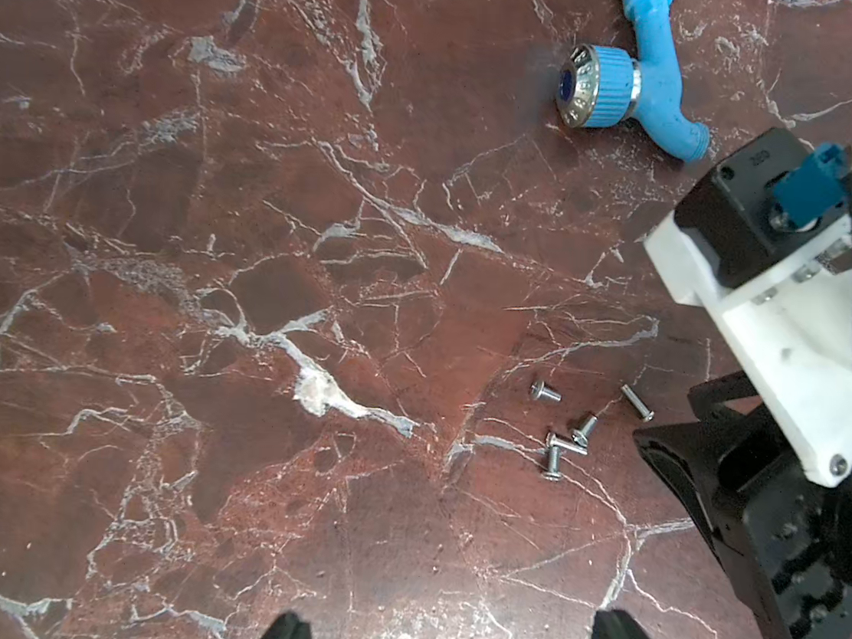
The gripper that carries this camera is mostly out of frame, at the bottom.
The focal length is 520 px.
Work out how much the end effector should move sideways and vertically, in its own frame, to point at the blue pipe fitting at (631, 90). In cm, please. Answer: 9.6 cm right, then 7.6 cm up
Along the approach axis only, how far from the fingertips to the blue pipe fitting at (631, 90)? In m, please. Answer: Roughly 0.239 m
